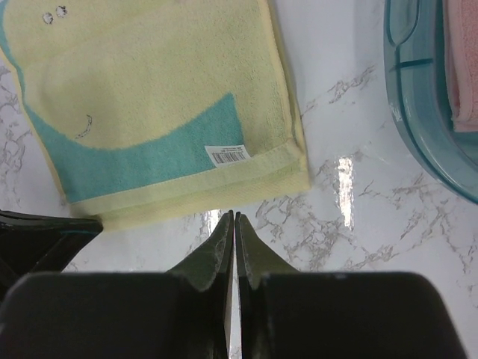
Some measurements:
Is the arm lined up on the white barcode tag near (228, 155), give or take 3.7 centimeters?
no
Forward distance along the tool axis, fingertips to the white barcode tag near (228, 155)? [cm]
~10.1 centimeters
